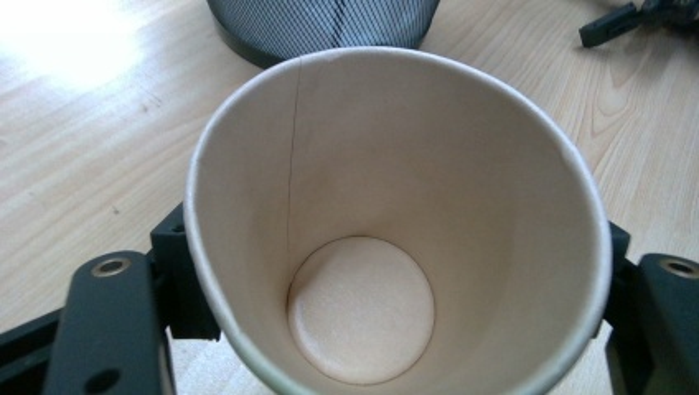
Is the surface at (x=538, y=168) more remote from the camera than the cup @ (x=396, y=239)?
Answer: no
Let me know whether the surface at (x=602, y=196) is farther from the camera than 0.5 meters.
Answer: no
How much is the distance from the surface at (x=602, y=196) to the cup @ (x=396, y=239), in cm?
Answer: 17.3 centimeters
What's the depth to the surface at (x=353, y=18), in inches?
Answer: 9.2 inches
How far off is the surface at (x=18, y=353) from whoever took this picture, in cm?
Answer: 6.2 centimeters
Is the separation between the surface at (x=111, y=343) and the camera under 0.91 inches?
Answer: no
